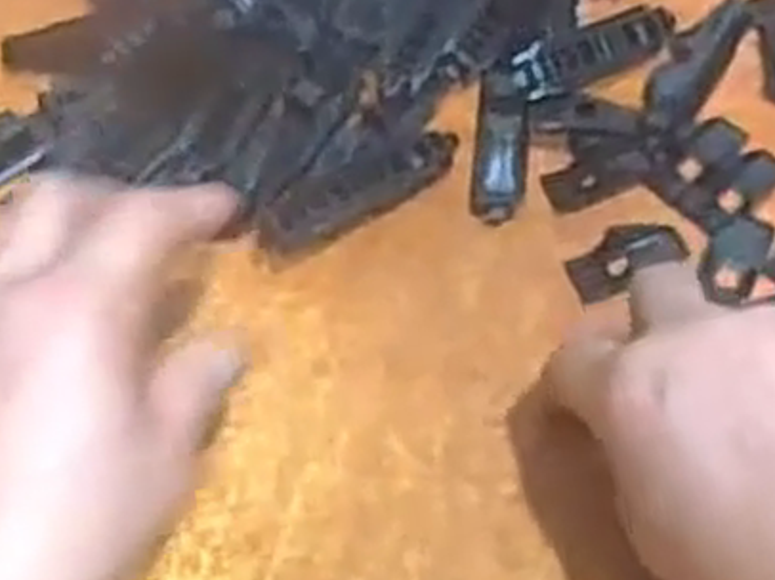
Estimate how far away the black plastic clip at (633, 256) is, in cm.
50.2
